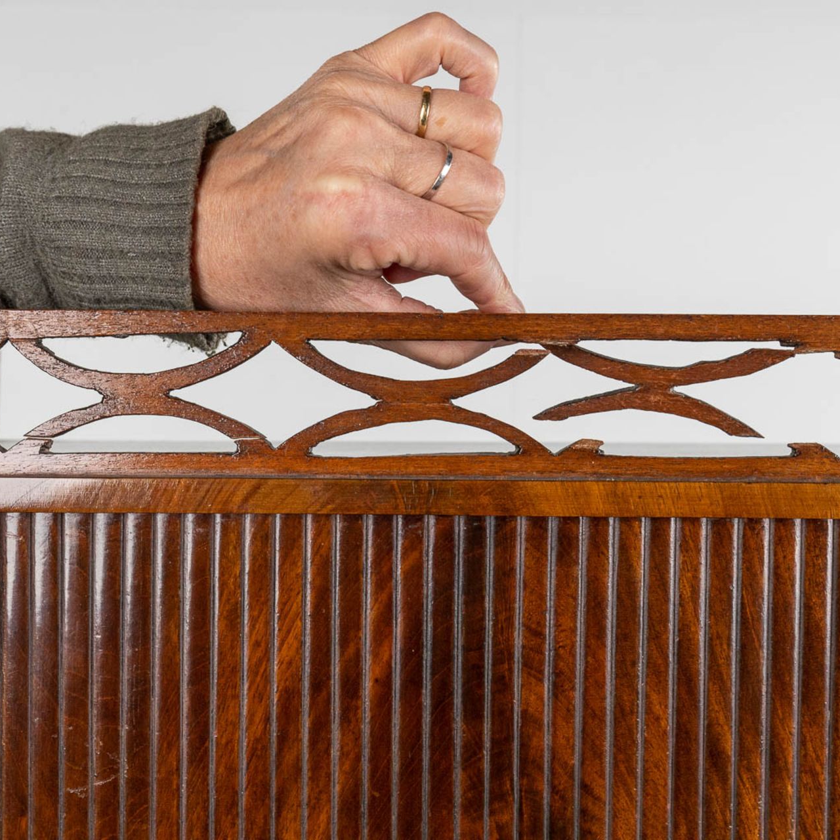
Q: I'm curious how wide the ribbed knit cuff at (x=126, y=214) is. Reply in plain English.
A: The span of the ribbed knit cuff at (x=126, y=214) from edge to edge is 7.6 cm.
